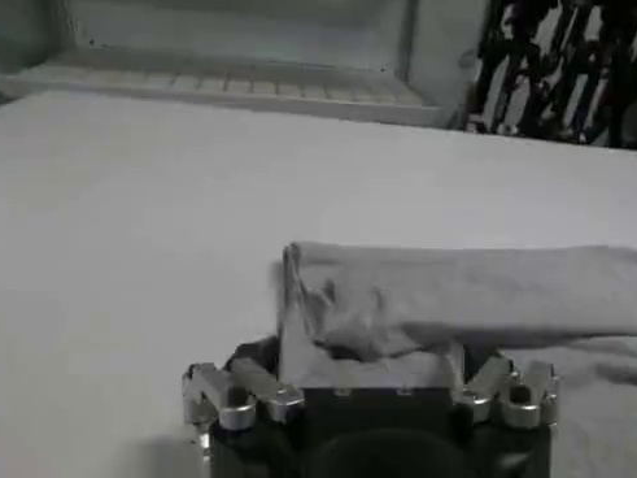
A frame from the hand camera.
Of the two, point (445, 204) and point (542, 40), the farther is point (542, 40).
Point (206, 56) and point (445, 204) are 1014mm apart.
From where the picture was taken, point (337, 88) is about 1071mm away.
From the viewpoint of this photo, point (206, 56) is 1199mm away.
Looking through the camera, point (158, 147) is about 462mm away.
The distance between the lens and point (300, 152) is 490mm.
The z-distance from the camera to point (278, 104) is 942mm.
